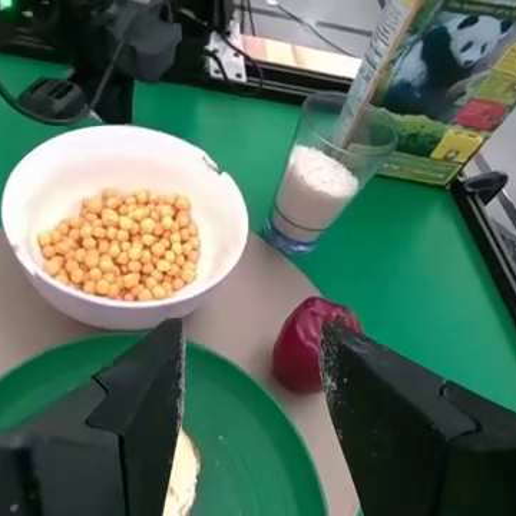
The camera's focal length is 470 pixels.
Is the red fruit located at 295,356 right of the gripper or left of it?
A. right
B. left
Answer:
A. right
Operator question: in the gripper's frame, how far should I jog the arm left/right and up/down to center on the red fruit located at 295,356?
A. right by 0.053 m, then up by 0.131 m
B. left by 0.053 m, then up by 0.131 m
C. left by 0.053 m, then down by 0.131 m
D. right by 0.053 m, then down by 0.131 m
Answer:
D. right by 0.053 m, then down by 0.131 m
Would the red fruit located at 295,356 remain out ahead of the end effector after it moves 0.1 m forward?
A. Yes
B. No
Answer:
A. Yes
